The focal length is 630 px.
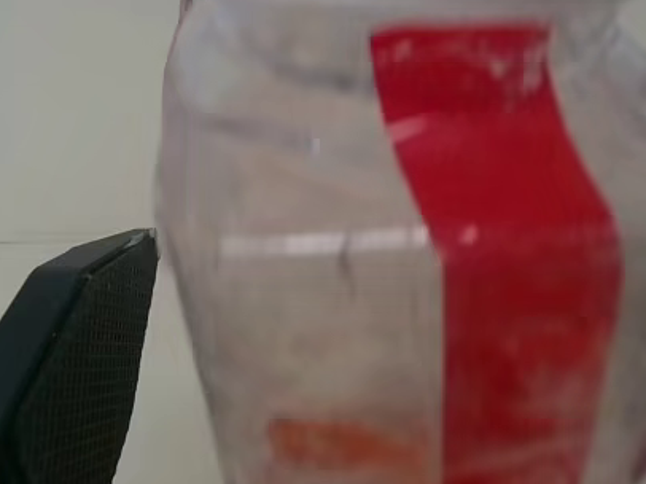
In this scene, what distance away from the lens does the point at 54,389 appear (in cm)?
6.5

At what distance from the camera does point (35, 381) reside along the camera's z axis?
2.44 inches

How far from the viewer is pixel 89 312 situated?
0.075 meters

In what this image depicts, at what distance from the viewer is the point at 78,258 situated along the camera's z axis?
0.079 metres

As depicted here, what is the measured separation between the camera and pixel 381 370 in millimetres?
76

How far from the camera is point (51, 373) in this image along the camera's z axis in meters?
0.064

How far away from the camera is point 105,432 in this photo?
0.250 ft

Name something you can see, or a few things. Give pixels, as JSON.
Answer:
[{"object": "red band", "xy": [495, 287]}]

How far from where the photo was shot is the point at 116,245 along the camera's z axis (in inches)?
3.40
